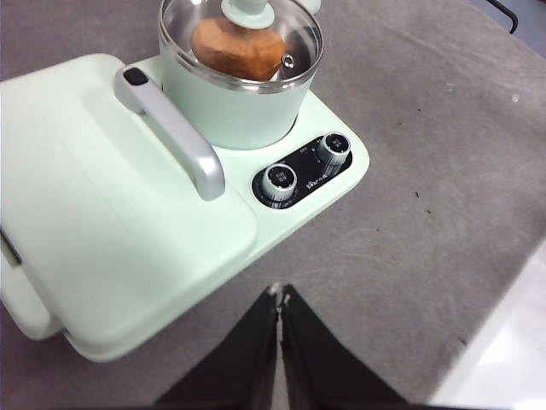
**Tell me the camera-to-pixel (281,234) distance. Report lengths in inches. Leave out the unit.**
14

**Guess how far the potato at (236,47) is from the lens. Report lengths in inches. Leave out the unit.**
14

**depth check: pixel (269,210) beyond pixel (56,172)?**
Yes

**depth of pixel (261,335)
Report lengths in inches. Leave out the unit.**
4

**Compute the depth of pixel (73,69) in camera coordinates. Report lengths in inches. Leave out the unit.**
15

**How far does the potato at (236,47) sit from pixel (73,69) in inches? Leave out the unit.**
6

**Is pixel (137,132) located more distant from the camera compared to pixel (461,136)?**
No

